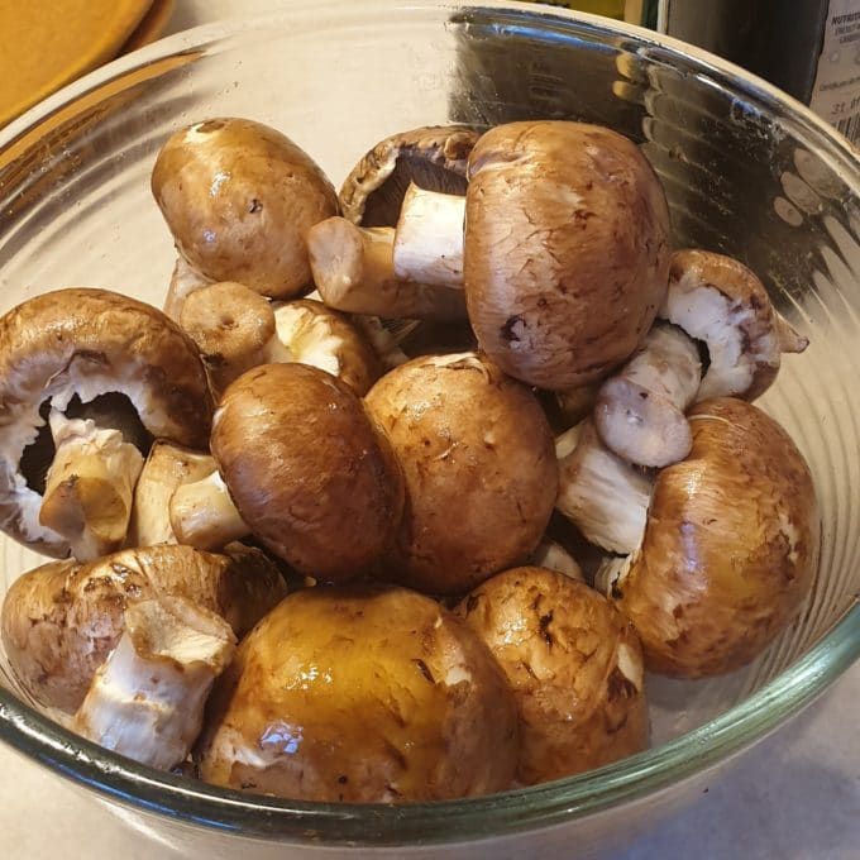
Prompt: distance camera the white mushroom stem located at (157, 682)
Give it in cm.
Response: 30.0 centimeters

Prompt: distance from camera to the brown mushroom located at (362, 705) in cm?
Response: 29.9 centimeters

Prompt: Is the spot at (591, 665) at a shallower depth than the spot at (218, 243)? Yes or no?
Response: yes

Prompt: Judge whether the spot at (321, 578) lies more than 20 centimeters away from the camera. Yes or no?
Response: yes

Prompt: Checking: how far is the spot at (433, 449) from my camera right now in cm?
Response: 34.2 centimeters

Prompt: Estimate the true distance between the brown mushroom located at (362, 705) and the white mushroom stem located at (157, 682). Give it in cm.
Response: 4.1 centimeters

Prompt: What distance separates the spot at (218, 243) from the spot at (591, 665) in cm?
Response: 14.7 centimeters

